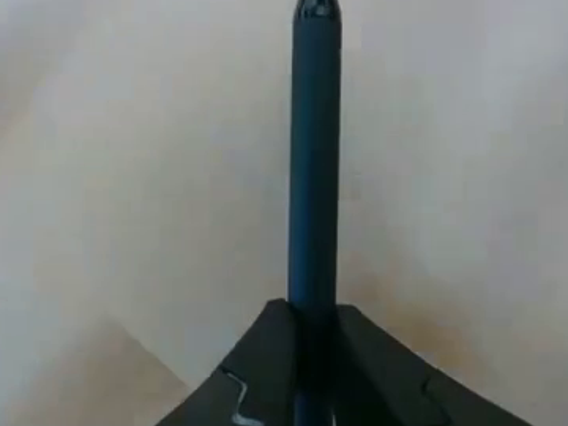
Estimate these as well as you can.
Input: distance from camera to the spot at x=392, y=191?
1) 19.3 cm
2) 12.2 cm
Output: 2
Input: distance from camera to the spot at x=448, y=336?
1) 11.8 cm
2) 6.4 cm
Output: 1
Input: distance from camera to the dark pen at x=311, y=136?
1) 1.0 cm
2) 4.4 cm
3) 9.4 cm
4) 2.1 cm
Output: 3
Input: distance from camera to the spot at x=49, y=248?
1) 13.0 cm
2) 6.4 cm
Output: 1
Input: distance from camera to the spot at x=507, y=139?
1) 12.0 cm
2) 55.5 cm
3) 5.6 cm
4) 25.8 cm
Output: 1
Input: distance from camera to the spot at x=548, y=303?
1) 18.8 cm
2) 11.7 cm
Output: 2
